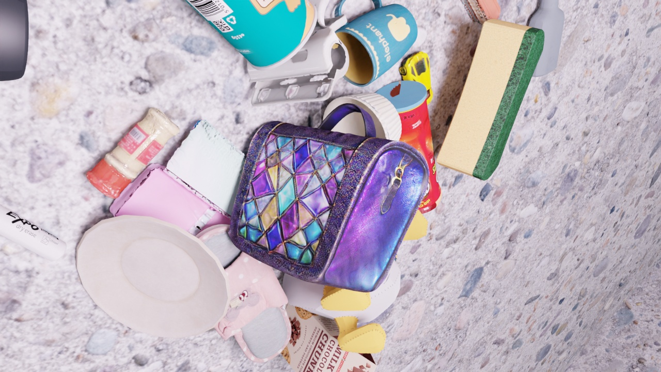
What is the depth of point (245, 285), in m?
0.646
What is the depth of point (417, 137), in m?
0.732
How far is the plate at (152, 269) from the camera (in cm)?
57.5
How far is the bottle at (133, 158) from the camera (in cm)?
53.0
